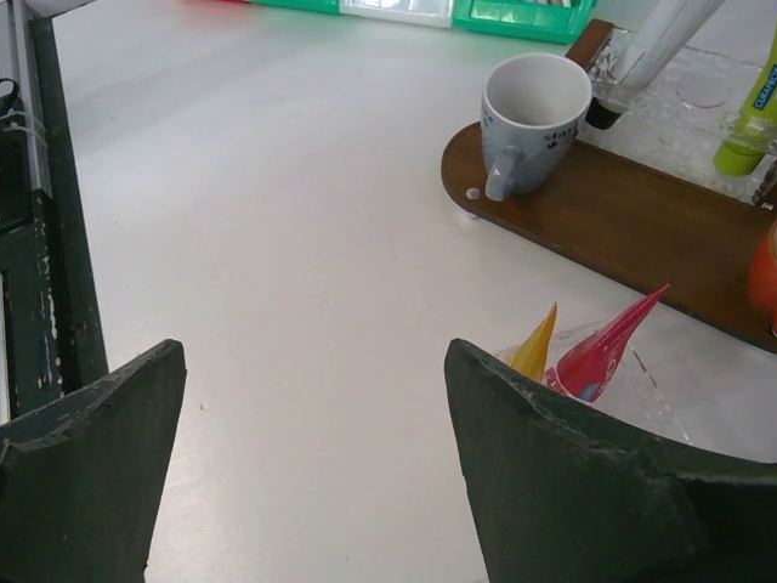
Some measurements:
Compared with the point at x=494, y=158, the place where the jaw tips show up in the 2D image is lower.
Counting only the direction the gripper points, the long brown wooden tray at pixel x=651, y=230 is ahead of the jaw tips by 20 cm.
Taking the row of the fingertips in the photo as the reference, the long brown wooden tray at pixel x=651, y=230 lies above it.
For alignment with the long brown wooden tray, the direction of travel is right.
